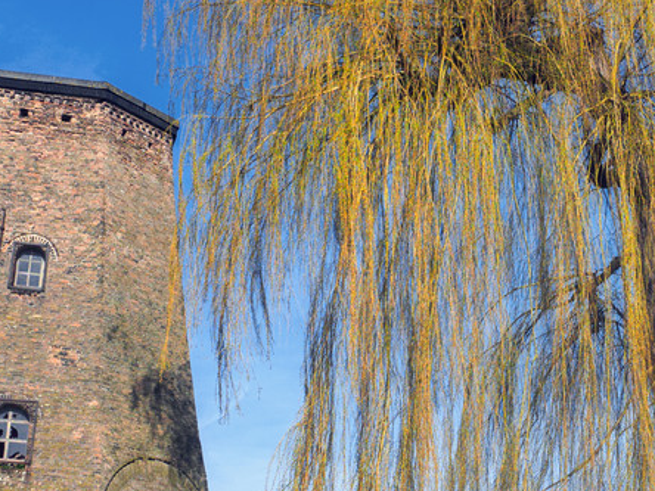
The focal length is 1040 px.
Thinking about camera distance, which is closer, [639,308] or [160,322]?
[639,308]

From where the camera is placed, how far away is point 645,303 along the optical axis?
23.7ft

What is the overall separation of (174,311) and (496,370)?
2911mm

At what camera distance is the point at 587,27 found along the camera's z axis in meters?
7.87

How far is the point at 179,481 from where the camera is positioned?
56.4 ft

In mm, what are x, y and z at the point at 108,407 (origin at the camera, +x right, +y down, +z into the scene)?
(-3271, 2465, 16729)

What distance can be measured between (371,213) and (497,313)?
3.80ft

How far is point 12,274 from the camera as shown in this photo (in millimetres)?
17263

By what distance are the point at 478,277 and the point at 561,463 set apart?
56.5 inches

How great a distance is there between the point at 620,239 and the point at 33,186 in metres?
12.5

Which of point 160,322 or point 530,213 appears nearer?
point 530,213

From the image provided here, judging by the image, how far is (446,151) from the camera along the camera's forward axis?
24.7 feet

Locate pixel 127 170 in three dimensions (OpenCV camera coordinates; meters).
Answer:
(-3.36, -1.31, 18.60)

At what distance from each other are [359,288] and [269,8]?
2.50 m

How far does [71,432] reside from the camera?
53.7 ft

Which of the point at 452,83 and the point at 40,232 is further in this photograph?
the point at 40,232

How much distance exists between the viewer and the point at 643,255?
744 cm

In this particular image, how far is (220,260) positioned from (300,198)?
82 centimetres

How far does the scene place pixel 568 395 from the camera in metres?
7.34

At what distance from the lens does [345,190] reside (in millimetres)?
7563

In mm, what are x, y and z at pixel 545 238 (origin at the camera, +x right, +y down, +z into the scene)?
(1597, -53, 7503)
